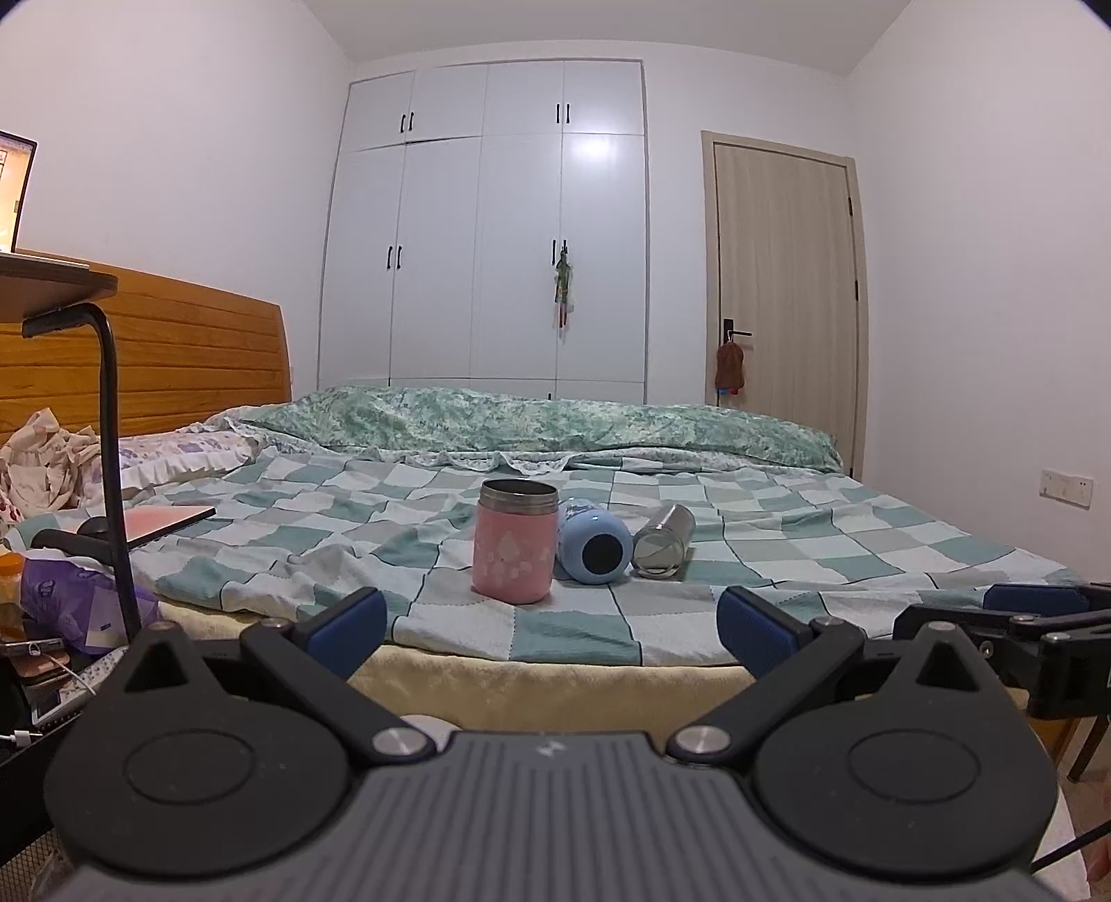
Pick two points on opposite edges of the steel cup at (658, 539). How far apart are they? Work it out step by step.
Actual size ≈ 6.1 cm
Edges: (636, 533), (688, 548)
Size in the image = √((688 − 636)² + (548 − 533)²) = 54 px
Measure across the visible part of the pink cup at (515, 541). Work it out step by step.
Actual size ≈ 7.8 cm
Edges: (473, 539), (556, 544)
Size in the image = √((556 − 473)² + (544 − 539)²) = 83 px
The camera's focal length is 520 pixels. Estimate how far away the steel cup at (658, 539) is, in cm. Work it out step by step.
Distance from the camera = focal length × actual size ÷ size in the image = 520 × 6.1 ÷ 54 = 58.7 cm
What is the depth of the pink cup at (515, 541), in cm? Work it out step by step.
Distance from the camera = focal length × actual size ÷ size in the image = 520 × 7.8 ÷ 83 = 48.9 cm
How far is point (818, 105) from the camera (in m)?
2.147
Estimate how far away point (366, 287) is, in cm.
244.0
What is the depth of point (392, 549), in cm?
56.8
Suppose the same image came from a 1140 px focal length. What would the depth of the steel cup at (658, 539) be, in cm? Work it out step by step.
Distance from the camera = focal length × actual size ÷ size in the image = 1140 × 6.1 ÷ 54 = 128.8 cm
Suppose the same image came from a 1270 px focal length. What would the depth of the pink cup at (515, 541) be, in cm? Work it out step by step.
Distance from the camera = focal length × actual size ÷ size in the image = 1270 × 7.8 ÷ 83 = 119.3 cm
